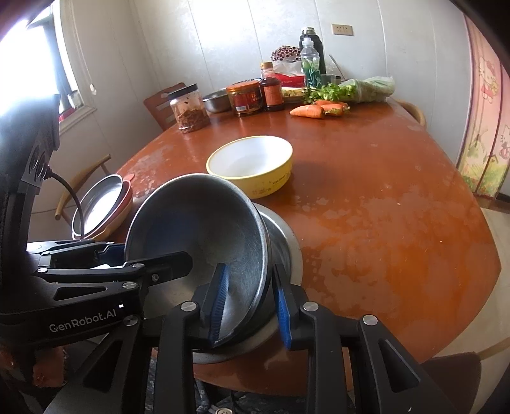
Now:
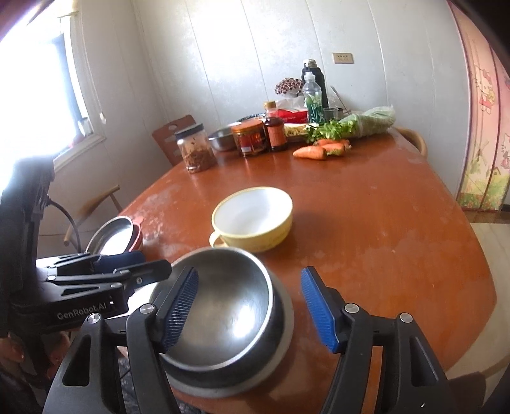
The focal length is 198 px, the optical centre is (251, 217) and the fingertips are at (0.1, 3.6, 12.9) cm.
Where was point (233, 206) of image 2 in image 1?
[229, 154]
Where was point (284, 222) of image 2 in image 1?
[285, 164]
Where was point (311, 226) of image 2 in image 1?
[312, 175]
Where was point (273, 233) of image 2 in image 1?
[272, 176]
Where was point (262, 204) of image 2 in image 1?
[260, 152]
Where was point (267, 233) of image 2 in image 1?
[267, 174]
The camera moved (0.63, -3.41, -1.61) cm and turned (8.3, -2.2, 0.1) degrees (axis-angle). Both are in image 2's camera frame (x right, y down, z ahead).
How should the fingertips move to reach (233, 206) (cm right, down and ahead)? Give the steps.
In image 1: (229, 154)
Lens distortion: too large to triangulate
Estimated depth ≈ 30.8 cm
Right of the camera = (x - centre x) * depth / focal length = (233 - 251) * 30.8 / 198 = -2.8 cm
Down from the camera = (y - centre y) * depth / focal length = (206 - 217) * 30.8 / 198 = -1.7 cm
From the fingertips = (right, down, depth) - fingertips = (-2.8, -1.7, 30.8) - (0.1, 3.6, 12.9) = (-2.9, -5.3, 17.9) cm
If I closed now, would that point be between the fingertips? no
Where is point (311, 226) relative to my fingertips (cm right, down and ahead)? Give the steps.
In image 1: (312, 175)
Lens distortion: too large to triangulate
Estimated depth ≈ 28.3 cm
Right of the camera ≈ 9.0 cm
Down from the camera ≈ 1.3 cm
From the fingertips = (right, down, depth) - fingertips = (9.0, 1.3, 28.3) - (0.1, 3.6, 12.9) = (8.9, -2.3, 15.4) cm
If I closed now, would that point be between the fingertips? no
